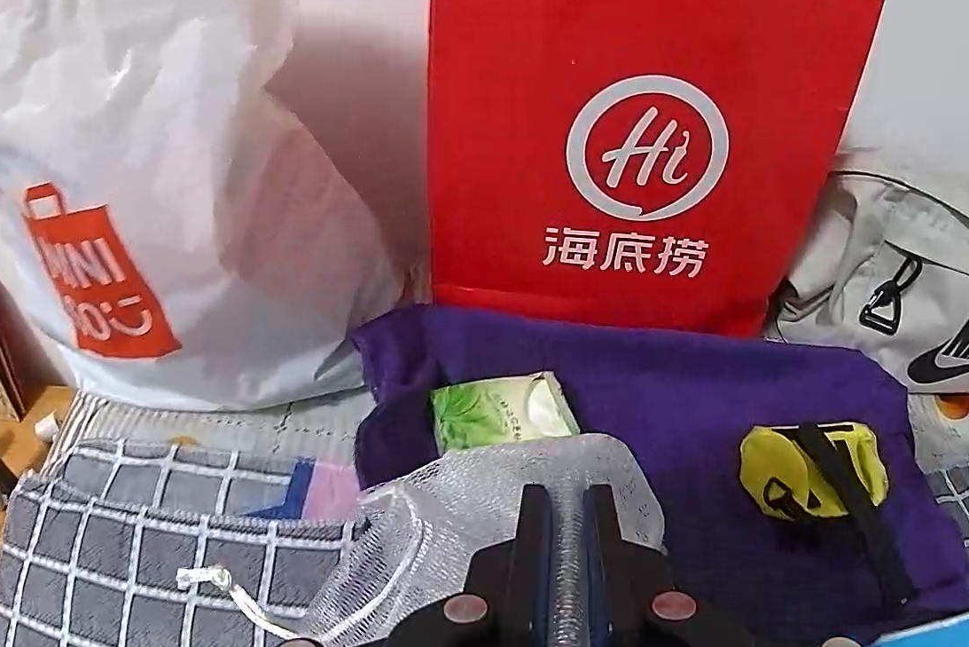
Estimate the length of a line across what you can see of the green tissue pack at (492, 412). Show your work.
Real size ≈ 7.5 cm
Endpoints: (433, 421), (567, 402)
Apparent size = √((567 - 433)² + (421 - 402)²) = 135 px
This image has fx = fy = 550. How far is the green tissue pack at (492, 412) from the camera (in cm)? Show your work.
Distance = focal length × real size / apparent size = 550 × 7.5 / 135 = 30.6 cm
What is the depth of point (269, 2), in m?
0.153
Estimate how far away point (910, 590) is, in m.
0.255
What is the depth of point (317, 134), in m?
0.333
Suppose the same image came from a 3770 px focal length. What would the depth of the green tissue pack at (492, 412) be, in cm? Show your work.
Distance = focal length × real size / apparent size = 3770 × 7.5 / 135 = 209.4 cm
